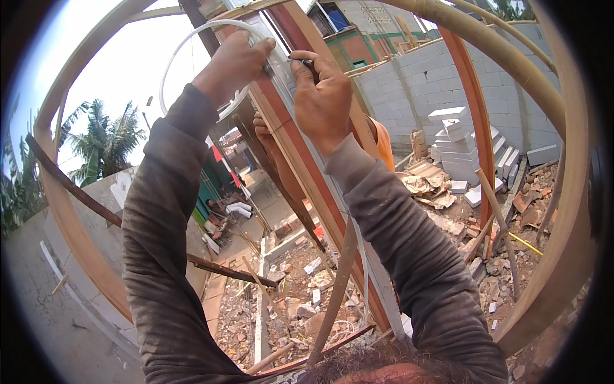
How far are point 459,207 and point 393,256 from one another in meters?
2.55

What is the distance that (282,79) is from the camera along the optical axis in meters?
0.27

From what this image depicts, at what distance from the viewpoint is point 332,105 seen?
216mm

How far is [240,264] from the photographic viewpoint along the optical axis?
405.2 centimetres

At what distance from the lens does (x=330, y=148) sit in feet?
0.77

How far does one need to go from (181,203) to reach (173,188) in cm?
2.6

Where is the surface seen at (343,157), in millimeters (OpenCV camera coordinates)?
(48, -43, 232)

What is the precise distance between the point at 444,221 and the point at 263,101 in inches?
98.01

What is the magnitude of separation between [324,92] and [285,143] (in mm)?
202

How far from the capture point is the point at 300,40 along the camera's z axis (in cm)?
37.4

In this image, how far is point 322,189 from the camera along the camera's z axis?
1.460 feet

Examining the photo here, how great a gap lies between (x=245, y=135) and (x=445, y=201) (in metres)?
2.62

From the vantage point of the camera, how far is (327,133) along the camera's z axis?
22.9 centimetres

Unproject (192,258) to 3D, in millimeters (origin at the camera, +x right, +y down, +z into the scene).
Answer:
(-669, 393, 1011)

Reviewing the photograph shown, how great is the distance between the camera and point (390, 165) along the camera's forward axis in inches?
30.70

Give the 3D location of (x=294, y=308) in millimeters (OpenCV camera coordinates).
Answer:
(-94, 1212, 1815)

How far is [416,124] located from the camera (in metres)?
3.62

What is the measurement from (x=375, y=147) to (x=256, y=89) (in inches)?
12.32
